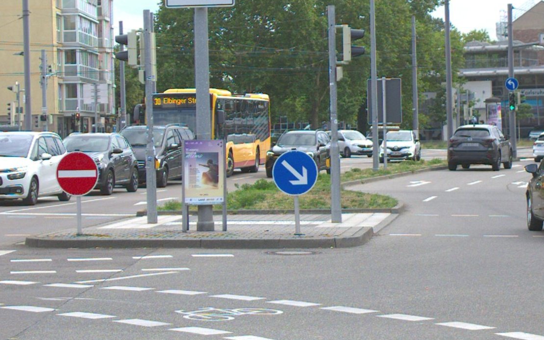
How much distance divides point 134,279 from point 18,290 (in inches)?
57.9

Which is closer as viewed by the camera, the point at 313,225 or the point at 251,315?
the point at 251,315

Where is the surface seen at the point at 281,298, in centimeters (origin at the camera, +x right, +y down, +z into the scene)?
(8, 115, 1515)

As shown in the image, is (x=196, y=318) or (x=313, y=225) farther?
(x=313, y=225)

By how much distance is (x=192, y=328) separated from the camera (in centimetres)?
1299

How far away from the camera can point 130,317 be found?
13.8 m

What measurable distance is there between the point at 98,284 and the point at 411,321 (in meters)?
4.29

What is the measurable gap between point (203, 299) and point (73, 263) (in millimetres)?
4804

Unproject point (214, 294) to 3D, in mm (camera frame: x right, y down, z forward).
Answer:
(-529, 1134, 15511)

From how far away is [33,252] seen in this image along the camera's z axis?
69.1ft

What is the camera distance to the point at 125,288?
1608 centimetres

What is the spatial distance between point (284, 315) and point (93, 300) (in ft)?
6.86

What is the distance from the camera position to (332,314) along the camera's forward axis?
14.0m

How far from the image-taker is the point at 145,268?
18.8 metres

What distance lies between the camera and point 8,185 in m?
36.4

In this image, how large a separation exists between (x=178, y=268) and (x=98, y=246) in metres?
3.30

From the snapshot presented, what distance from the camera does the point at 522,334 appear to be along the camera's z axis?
12.6m

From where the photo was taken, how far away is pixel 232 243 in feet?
71.0

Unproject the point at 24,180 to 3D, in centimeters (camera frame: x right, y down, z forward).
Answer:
(-536, 23, 3638)

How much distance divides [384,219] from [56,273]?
1097 centimetres
